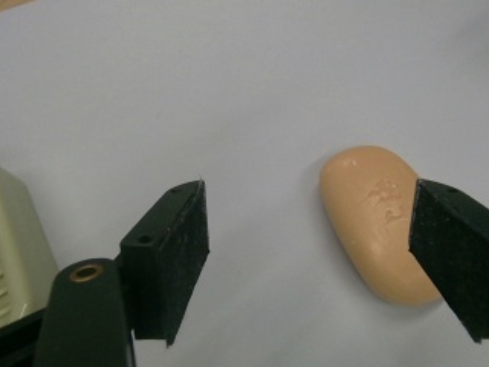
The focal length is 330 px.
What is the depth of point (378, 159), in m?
0.18
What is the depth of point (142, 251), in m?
0.07
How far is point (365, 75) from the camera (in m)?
0.26
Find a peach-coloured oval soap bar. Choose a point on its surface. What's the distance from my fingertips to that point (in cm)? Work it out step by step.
Where the fingertips would meet: at (303, 205), depth ≈ 11.4 cm
Peach-coloured oval soap bar: at (369, 179), depth ≈ 17.8 cm
Forward = object depth - fingertip depth = 17.8 - 11.4 = 6.4 cm
Right of the fingertips ≈ 4.1 cm
Down from the fingertips ≈ -1.0 cm
Distance = sqrt(forward^2 + right^2 + down^2) = sqrt(6.4^2 + 4.1^2 + (-1.0)^2) = 7.7 cm
